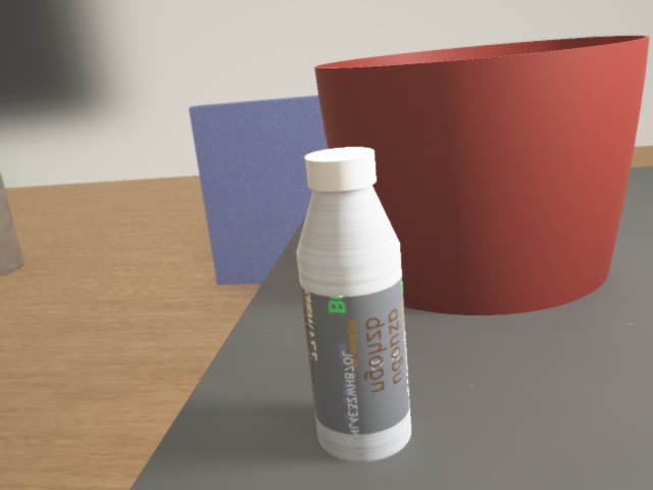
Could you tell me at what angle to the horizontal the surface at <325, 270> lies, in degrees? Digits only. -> 89
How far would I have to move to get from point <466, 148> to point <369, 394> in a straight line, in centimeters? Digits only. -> 17
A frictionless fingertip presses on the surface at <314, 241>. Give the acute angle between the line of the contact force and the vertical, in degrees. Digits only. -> 69
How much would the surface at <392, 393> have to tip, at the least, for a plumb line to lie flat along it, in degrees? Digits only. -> 0
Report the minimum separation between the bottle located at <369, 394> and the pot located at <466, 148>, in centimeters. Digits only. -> 11
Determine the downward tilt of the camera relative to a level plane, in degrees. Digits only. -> 18
